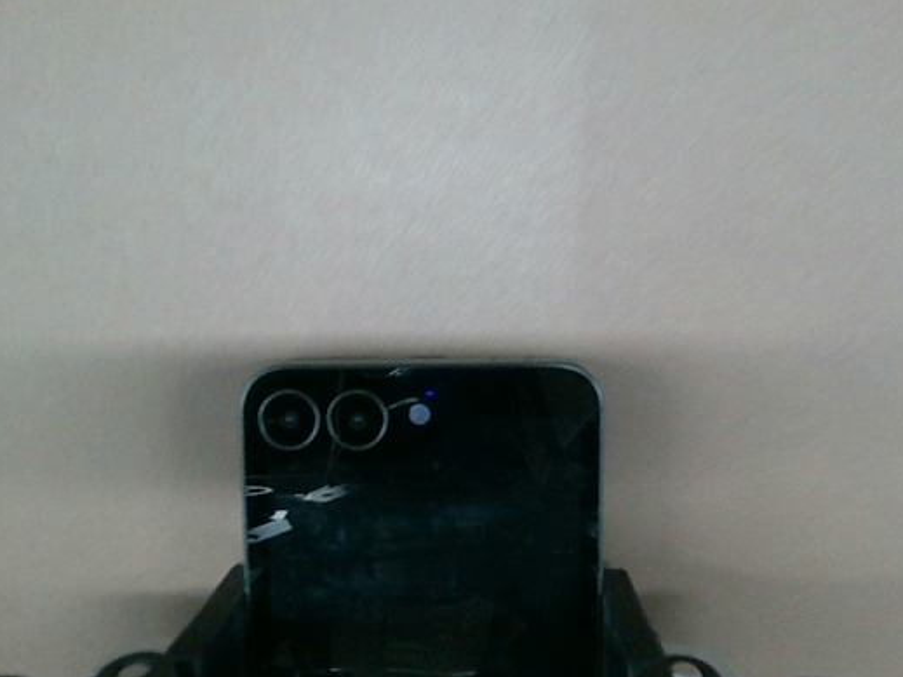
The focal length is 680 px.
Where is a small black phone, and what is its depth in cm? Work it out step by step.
Pixel: (425, 491)
Opposite edges: (247, 554), (601, 554)
Apparent span = 601 − 247 = 354 px
Physical span ≈ 6.8 cm
Distance = focal length × physical span ÷ apparent span = 680 × 6.8 ÷ 354 = 13.1 cm
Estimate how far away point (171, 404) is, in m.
0.145
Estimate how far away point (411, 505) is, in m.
0.128
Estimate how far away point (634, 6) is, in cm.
14.2
